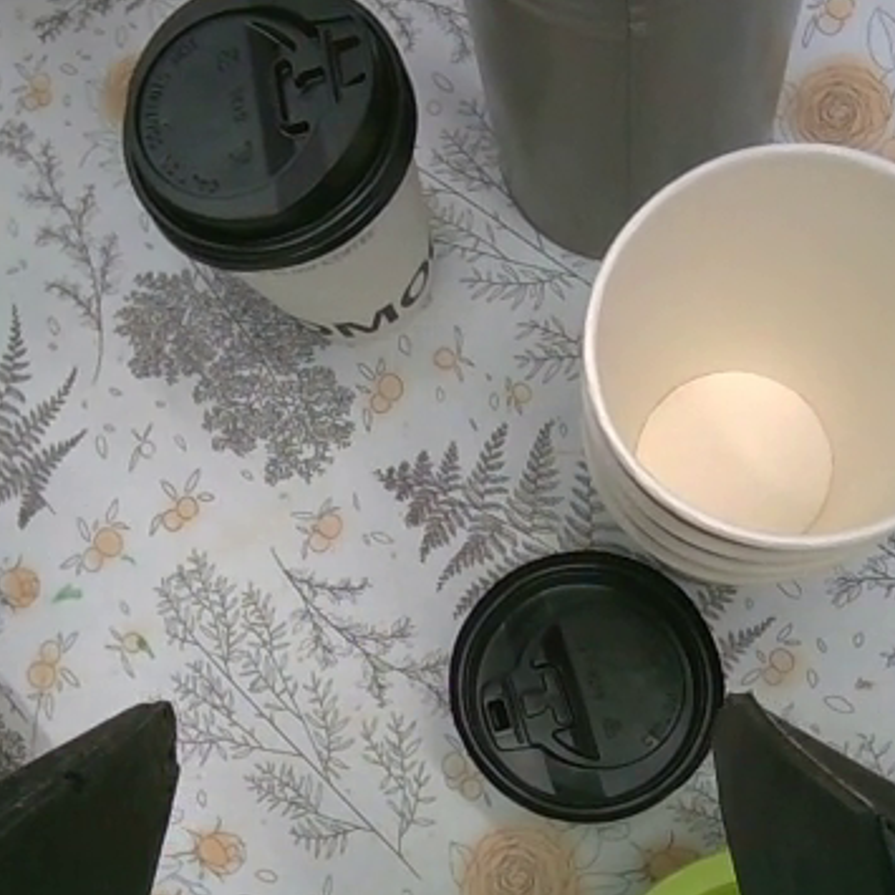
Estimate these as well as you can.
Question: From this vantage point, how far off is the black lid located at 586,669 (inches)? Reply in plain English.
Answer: Its depth is about 13.7 inches.

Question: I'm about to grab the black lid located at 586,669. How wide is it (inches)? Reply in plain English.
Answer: About 3.6 inches across.

